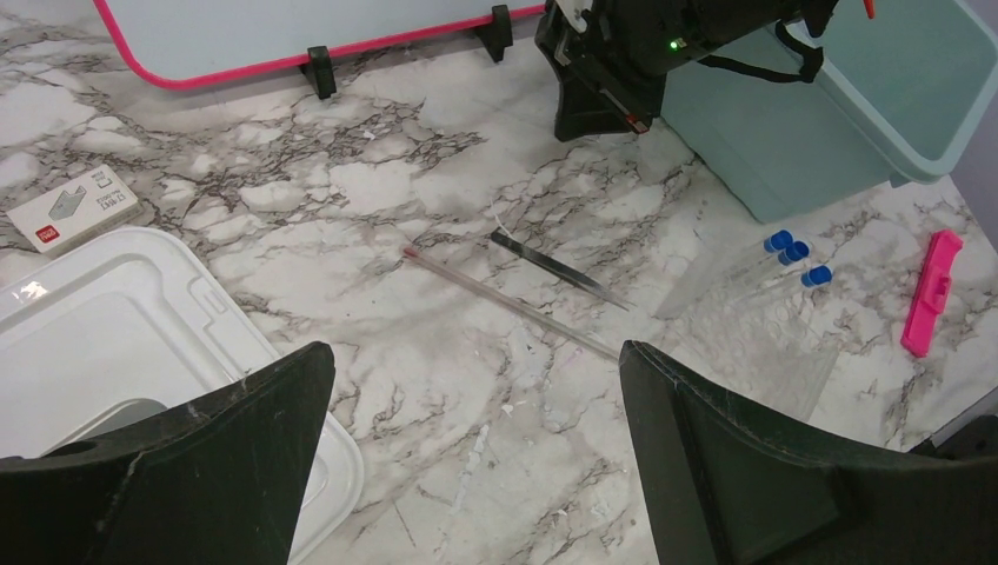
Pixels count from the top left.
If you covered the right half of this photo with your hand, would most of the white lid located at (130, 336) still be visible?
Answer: yes
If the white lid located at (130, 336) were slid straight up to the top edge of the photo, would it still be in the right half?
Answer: no
